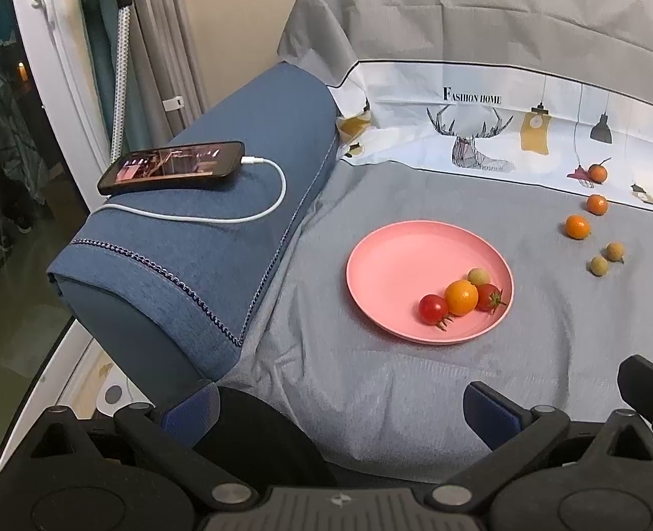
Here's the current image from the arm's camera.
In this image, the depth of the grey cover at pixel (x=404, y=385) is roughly 346 mm.
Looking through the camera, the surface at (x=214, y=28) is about 897 mm away.
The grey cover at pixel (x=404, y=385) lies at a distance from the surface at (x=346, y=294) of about 130 mm.
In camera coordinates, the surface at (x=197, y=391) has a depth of 118 mm.
